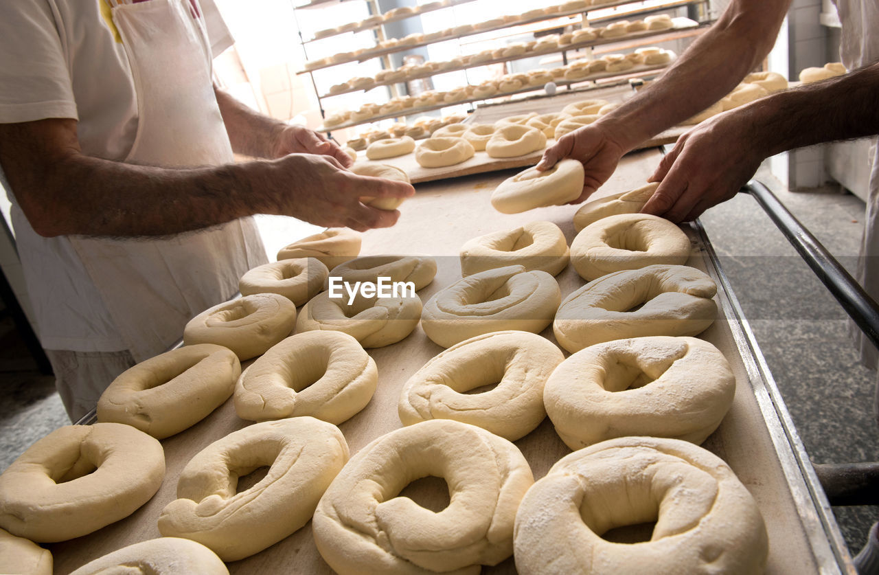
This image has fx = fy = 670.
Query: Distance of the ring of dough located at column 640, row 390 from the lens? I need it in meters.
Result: 0.558 meters
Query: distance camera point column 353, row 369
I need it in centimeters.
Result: 66.9 centimeters
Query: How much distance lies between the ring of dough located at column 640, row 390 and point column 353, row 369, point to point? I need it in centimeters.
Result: 27.6 centimeters
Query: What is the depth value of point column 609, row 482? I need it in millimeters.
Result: 491 millimeters
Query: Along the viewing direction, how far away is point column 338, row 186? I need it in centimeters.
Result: 82.4 centimeters
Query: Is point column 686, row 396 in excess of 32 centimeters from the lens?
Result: Yes
